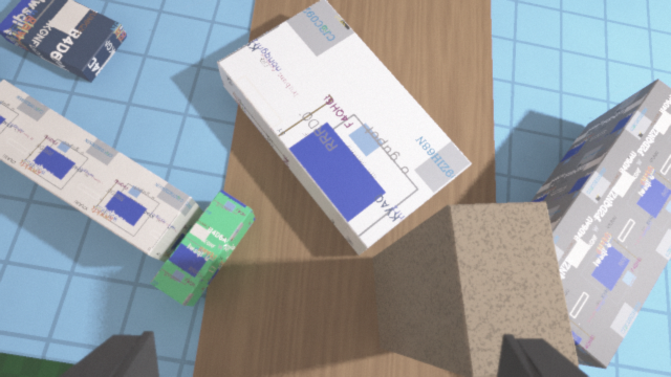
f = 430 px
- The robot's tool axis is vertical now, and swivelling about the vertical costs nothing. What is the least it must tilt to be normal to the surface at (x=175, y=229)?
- roughly 90°
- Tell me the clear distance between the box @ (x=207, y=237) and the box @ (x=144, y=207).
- roughly 7 mm
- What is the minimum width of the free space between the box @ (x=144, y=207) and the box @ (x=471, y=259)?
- roughly 125 mm
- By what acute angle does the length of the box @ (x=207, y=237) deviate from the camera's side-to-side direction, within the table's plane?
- roughly 58°
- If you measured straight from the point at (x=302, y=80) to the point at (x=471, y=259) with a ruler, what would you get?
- roughly 196 mm
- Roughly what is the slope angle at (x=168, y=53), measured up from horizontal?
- roughly 0°
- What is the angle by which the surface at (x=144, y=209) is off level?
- roughly 0°
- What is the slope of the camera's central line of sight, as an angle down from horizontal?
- roughly 72°
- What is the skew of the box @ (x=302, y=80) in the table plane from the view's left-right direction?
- roughly 51°
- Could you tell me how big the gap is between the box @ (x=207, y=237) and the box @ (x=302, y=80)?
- roughly 43 mm
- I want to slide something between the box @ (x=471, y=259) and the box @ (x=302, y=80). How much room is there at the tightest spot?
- roughly 7 mm
